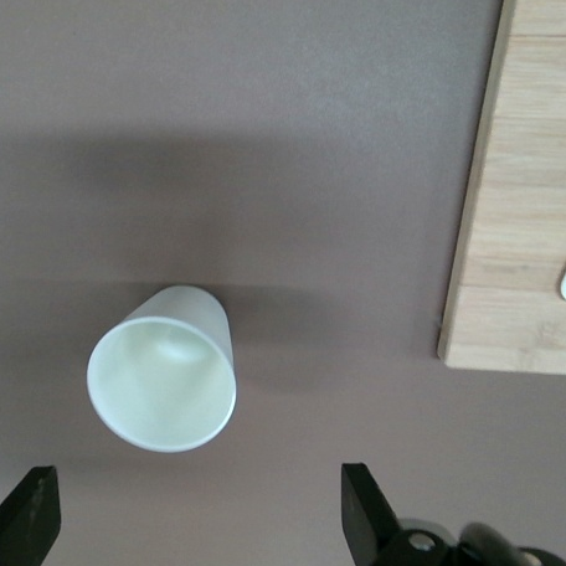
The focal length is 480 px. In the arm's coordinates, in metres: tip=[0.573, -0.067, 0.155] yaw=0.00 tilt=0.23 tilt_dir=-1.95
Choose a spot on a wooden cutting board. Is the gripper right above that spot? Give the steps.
Wooden cutting board: at (549, 152)
Where the gripper would land: (224, 350)
Error right in the image ≈ 0.171 m
Error up in the image ≈ 0.098 m
Image right, in the arm's axes = (cos(yaw), sin(yaw)) = (cos(0.00), sin(0.00)) = (1.000, 0.000)
Image up, in the arm's axes = (-sin(yaw), cos(yaw)) = (0.000, 1.000)
Move = error right · image right + error up · image up = 0.171 · (1.000, 0.000) + 0.098 · (0.000, 1.000) = (0.171, 0.098) m
Target = tip + move = (0.573, -0.067) + (0.171, 0.098) = (0.744, 0.031) m
Length of the move = √(0.171² + 0.098²) = 0.197 m
Lined up (within 0.02 m)? 0.197 ≥ 0.02, so no
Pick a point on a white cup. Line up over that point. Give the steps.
White cup: at (160, 370)
Where the gripper would land: (224, 350)
Error right in the image ≈ -0.043 m
Error up in the image ≈ -0.031 m
Image right, in the arm's axes = (cos(yaw), sin(yaw)) = (cos(0.00), sin(0.00)) = (1.000, 0.000)
Image up, in the arm's axes = (-sin(yaw), cos(yaw)) = (0.000, 1.000)
Move = error right · image right + error up · image up = -0.043 · (1.000, 0.000) + (-0.031) · (0.000, 1.000) = (-0.043, -0.031) m
Target = tip + move = (0.573, -0.067) + (-0.043, -0.031) = (0.530, -0.098) m
Length of the move = √((-0.043)² + (-0.031)²) = 0.053 m
Lined up already (within 0.02 m)? 0.053 ≥ 0.02, so no
